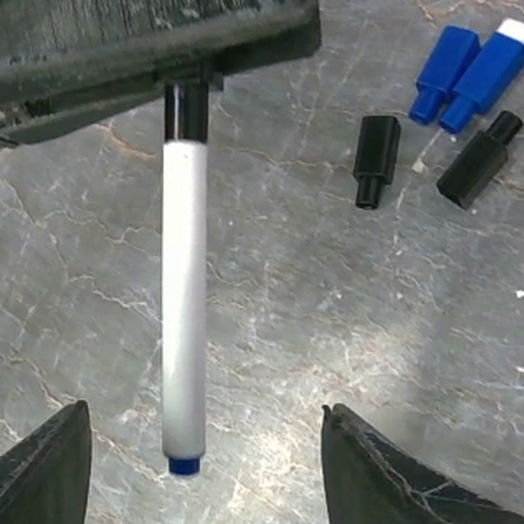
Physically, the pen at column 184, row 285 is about 8.1 cm in length.
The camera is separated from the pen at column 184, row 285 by 13.3 cm.
